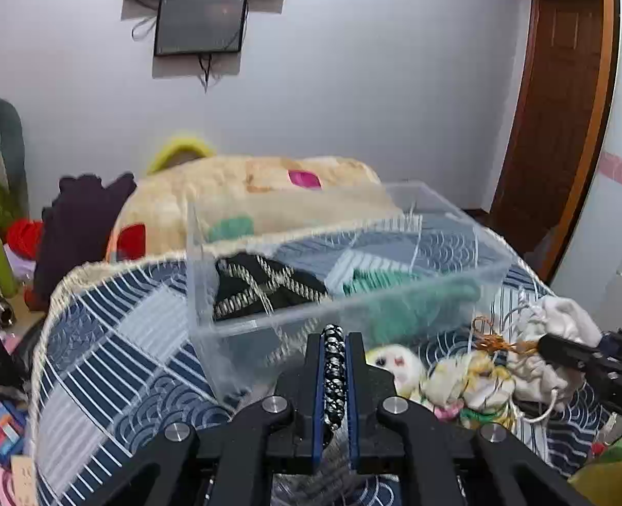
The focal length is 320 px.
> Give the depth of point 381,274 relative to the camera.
27.6 cm.
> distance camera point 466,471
5.9 cm.
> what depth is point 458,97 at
167.7 cm.
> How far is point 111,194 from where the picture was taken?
66.6 cm.
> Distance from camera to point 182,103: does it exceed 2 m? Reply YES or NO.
NO.
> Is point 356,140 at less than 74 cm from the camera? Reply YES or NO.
NO.
